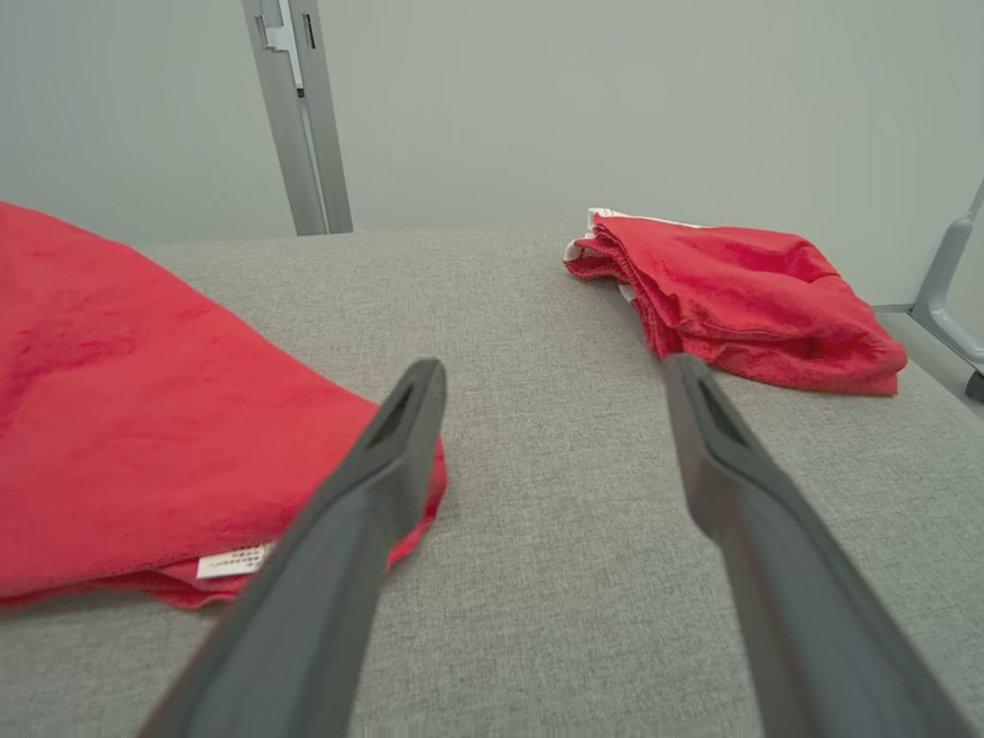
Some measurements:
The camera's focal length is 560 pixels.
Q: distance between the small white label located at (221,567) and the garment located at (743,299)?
26.3 cm
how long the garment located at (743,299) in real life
19.5 cm
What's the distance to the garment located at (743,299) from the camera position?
30.1 cm
